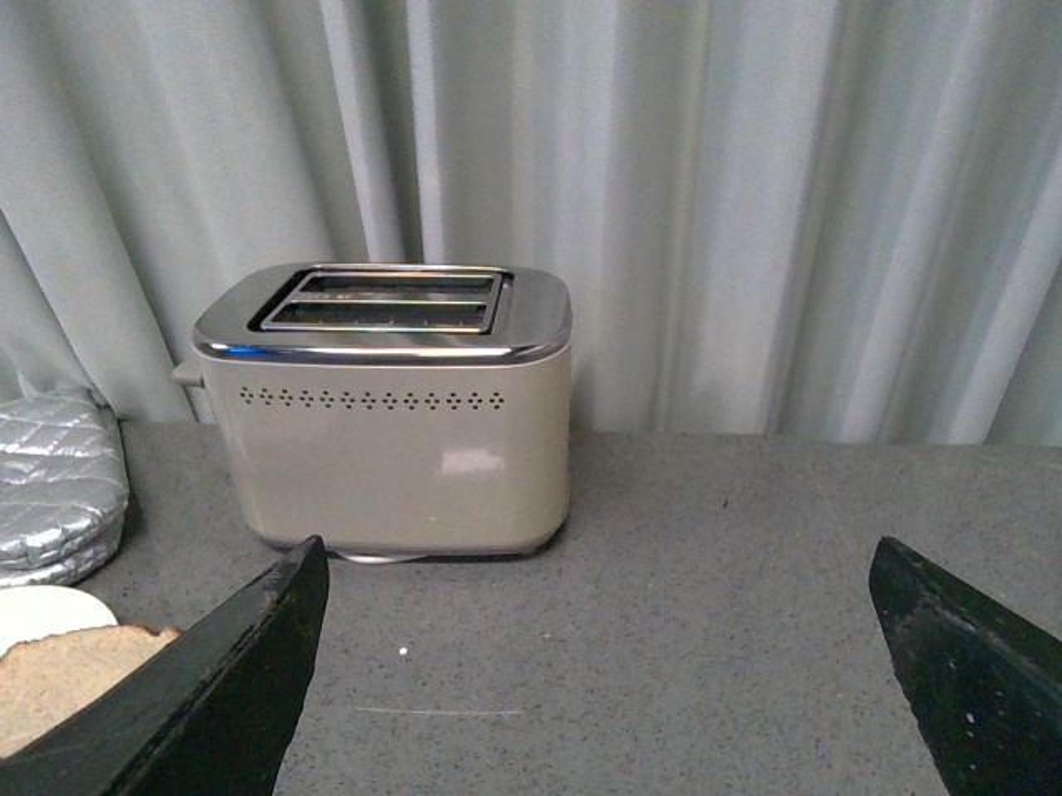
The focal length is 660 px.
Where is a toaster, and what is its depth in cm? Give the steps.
Pixel: (390, 417)
Edge pixels: (214, 412), (568, 412)
Size in the image = 568 − 214 = 354 px
Actual size ≈ 23.5 cm
Distance from the camera = focal length × actual size ÷ size in the image = 660 × 23.5 ÷ 354 = 43.8 cm
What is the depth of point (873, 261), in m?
0.583
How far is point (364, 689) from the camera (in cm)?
40.4
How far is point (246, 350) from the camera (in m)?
0.405
